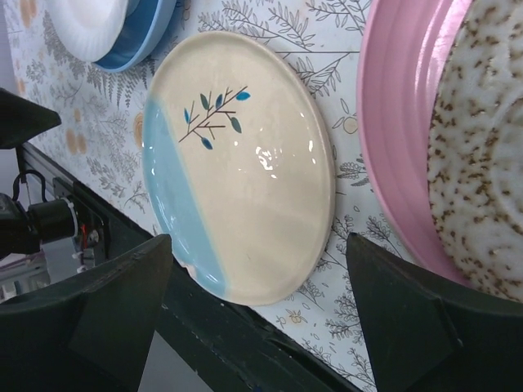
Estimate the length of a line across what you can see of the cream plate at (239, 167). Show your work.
Physical size ≈ 19.7 cm
Edges: (225, 33), (252, 304)
Size in pixels = √((252 − 225)² + (304 − 33)²) = 272 px
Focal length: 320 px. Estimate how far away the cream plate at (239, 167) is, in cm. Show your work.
Distance from the camera = focal length × physical size / size in pixels = 320 × 19.7 / 272 = 23.2 cm
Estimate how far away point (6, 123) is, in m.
0.32
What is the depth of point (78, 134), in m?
0.45
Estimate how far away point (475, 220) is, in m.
0.13
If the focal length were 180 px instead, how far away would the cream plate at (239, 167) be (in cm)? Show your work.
Distance from the camera = focal length × physical size / size in pixels = 180 × 19.7 / 272 = 13.0 cm
